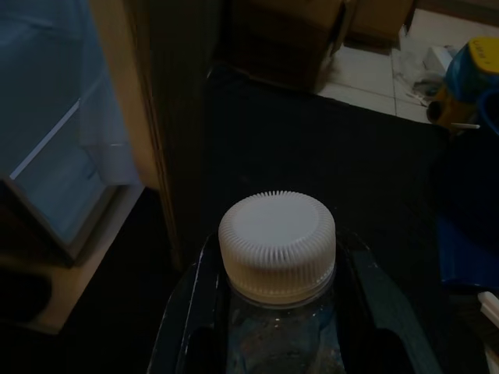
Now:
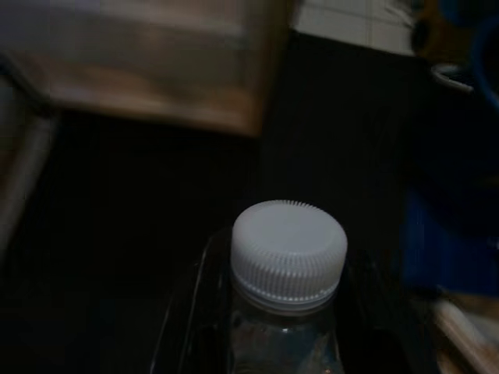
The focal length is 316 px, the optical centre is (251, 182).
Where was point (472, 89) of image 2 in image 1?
[479, 126]
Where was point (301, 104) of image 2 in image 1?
[350, 146]
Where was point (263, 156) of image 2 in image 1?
[323, 177]
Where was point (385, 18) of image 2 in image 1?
[407, 99]
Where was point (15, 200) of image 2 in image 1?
[140, 189]
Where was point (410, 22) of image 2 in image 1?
[425, 104]
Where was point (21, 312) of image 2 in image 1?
[141, 265]
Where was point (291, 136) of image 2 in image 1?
[344, 167]
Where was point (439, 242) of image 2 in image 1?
[470, 253]
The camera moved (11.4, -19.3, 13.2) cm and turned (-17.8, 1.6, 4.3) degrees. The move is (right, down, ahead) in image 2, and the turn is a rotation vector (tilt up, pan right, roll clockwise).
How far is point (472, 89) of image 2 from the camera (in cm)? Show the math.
Same point in image 1: (479, 126)
Lens distortion: small
With the camera's turn undone = (479, 126) rotated by (17.8, -1.6, -4.3) degrees = (483, -2)
Parallax in y = -2 − 89 = -91 px
Pixels from centre = -2 − 182 = -184 px
Depth = (focal length × move down − pixels from centre × move ahead) / parallax = (316 × (-19.3) − (-184) × 13.2) / (-91) = (-6098.8 − (-2428.8)) / (-91) = -3670 / (-91) = 40.3 cm
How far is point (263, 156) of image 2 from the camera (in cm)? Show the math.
Same point in image 1: (323, 177)
Lens distortion: small
With the camera's turn undone = (323, 177) rotated by (17.8, -1.6, -4.3) degrees = (313, 70)
Parallax in y = 70 − 156 = -86 px
Pixels from centre = 70 − 182 = -112 px
Depth = (focal length × move down − pixels from centre × move ahead) / parallax = (316 × (-19.3) − (-112) × 13.2) / (-86) = (-6098.8 − (-1478.4)) / (-86) = -4620.4 / (-86) = 53.7 cm
